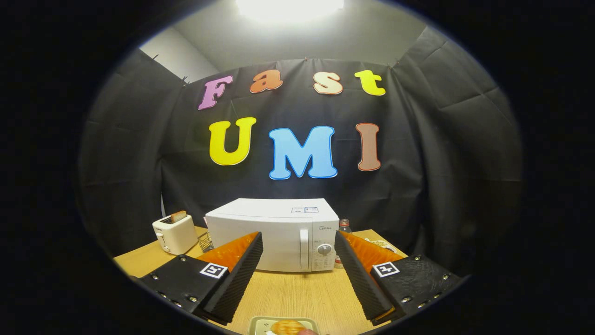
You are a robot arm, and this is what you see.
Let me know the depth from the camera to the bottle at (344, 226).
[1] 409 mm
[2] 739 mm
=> [1]
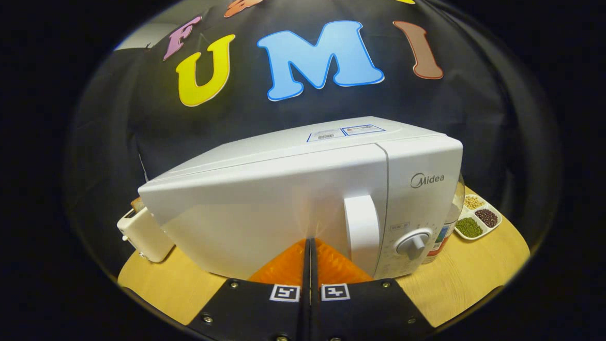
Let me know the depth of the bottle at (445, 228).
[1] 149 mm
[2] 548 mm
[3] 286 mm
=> [1]
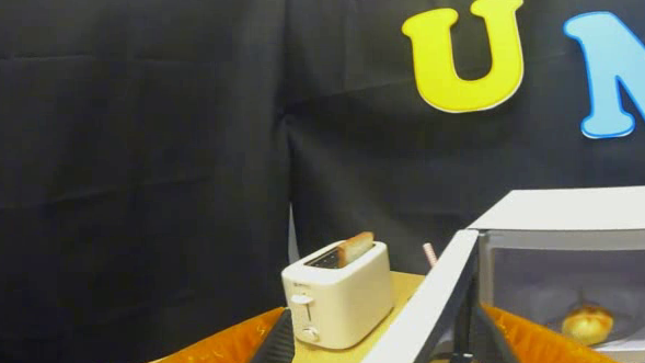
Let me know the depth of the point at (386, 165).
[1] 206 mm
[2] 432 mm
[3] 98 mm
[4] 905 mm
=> [4]
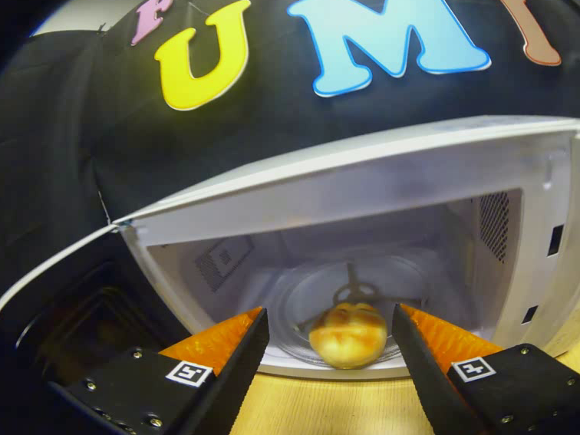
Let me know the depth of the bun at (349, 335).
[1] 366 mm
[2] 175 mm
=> [2]
